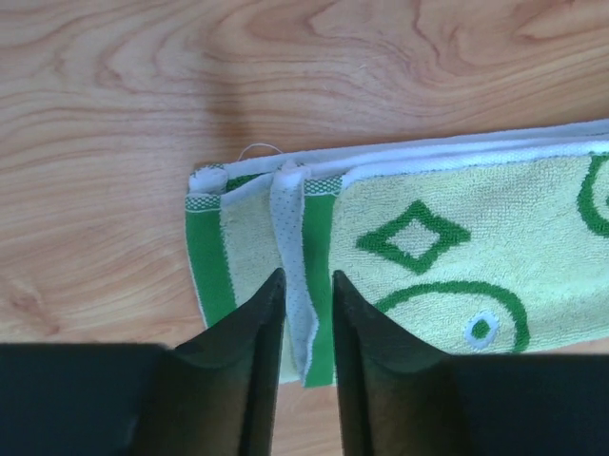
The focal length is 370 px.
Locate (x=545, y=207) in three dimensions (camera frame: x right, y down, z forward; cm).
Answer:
(10.5, -1.0, 16.5)

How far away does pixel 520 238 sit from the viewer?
0.562 feet

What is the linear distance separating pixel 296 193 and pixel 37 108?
97 mm

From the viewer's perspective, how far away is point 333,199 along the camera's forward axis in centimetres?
14.7

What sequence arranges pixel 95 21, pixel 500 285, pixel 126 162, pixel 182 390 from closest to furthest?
1. pixel 182 390
2. pixel 95 21
3. pixel 126 162
4. pixel 500 285

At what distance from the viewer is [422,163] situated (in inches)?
5.93

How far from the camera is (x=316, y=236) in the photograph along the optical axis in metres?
0.153

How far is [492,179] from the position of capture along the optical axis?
0.156 m

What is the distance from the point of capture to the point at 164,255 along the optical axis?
16.5 centimetres

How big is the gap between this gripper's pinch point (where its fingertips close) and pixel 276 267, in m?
0.020

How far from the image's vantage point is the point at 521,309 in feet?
0.630

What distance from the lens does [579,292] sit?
19.2cm

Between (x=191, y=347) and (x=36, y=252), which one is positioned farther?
(x=36, y=252)

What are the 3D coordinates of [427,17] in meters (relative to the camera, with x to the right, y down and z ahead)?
(0.043, -0.079, 0.136)

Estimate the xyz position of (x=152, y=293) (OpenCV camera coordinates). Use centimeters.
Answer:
(-7.4, 2.9, 17.3)

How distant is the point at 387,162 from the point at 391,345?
8.9cm

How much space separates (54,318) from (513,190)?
0.216 metres

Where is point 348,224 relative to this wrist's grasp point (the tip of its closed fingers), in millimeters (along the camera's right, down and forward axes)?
(17, -23, 7)

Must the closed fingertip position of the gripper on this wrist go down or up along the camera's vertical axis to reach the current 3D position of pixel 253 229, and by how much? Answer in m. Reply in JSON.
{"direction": "up", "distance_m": 0.021}

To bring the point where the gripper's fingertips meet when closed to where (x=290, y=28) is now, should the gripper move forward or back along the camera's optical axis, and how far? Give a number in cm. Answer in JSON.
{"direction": "back", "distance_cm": 1.8}

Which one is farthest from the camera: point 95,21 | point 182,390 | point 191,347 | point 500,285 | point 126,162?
point 500,285

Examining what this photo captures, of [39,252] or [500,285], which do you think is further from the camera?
[500,285]

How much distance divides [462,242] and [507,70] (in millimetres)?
74

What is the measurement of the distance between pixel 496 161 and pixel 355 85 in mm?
67

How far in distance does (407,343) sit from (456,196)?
96 mm

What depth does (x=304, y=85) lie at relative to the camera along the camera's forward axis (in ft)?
0.462

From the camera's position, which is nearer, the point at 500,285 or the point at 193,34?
the point at 193,34
